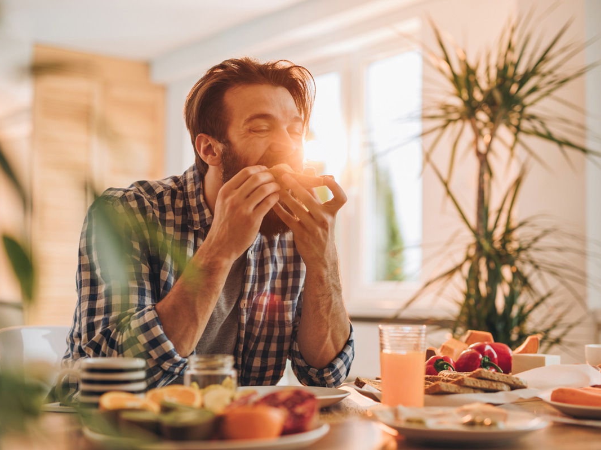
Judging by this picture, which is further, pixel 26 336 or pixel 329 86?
pixel 329 86

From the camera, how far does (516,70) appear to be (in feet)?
7.71

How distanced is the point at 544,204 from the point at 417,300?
107 cm

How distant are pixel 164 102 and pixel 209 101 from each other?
391cm

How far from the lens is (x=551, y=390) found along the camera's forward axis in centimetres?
97

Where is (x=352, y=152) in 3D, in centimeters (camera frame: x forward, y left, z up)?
(409, -34, 47)

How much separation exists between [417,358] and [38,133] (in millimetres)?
689

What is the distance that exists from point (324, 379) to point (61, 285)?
3882 mm

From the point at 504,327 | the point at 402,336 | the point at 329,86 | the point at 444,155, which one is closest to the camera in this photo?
the point at 402,336

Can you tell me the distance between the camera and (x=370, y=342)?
362cm

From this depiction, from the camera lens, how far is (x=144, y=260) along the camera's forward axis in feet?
4.41

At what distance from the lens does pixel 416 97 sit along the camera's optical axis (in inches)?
147

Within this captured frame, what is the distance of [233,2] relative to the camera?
4.13 meters

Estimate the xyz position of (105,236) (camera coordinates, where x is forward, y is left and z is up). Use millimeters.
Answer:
(227, 71, -4)

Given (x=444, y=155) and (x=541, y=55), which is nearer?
(x=541, y=55)

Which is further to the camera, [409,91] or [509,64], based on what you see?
[409,91]

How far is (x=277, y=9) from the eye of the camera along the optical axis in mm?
4202

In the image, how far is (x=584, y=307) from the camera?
256cm

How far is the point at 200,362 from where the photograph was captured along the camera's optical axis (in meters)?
0.78

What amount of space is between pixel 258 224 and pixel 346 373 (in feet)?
1.31

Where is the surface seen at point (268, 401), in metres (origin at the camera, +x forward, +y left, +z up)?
(0.70, 0.04, -0.20)

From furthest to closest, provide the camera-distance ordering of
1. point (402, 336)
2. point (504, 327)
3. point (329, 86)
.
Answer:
point (329, 86) → point (504, 327) → point (402, 336)

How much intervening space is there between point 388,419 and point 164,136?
504cm
